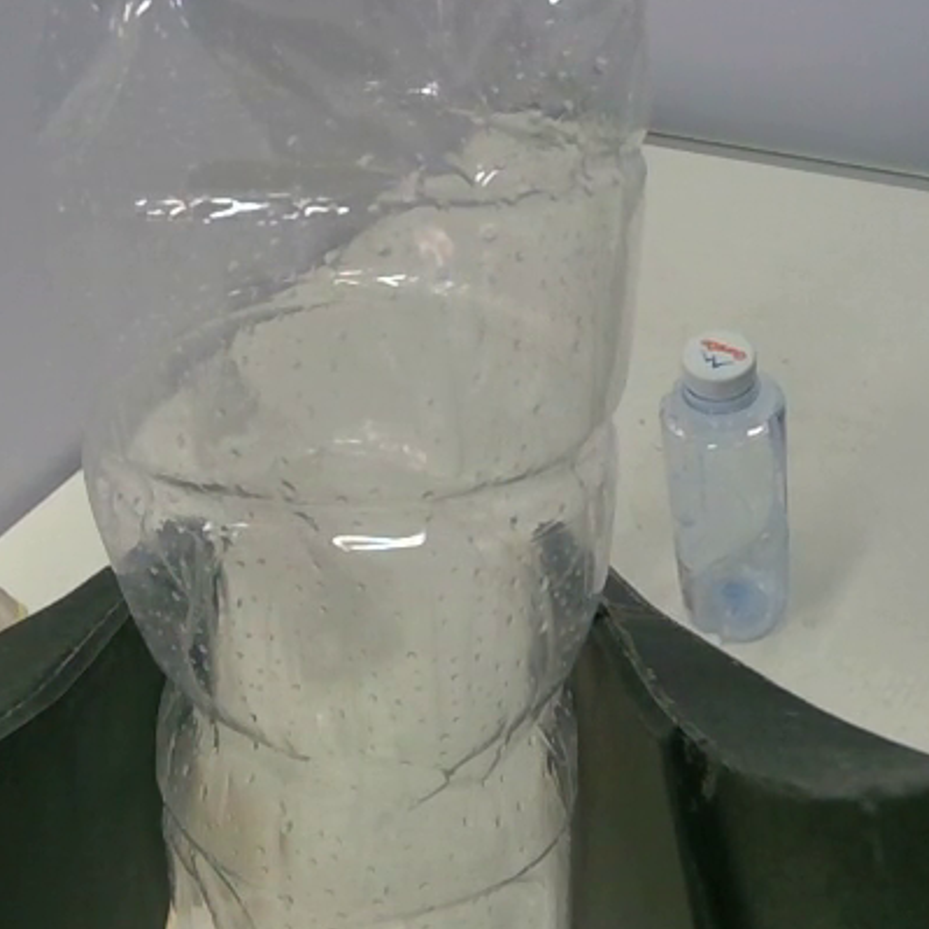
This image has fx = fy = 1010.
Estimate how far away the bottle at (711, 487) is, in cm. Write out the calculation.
True size ≈ 5.5 cm
Endpoints: (668, 490), (786, 483)
Apparent size = √((786 - 668)² + (490 - 483)²) = 118 px
Depth = focal length · true size / apparent size = 1010 · 5.5 / 118 = 47.1 cm
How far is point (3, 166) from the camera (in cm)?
68.0
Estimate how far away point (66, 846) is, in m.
0.083
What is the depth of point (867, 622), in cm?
52.8
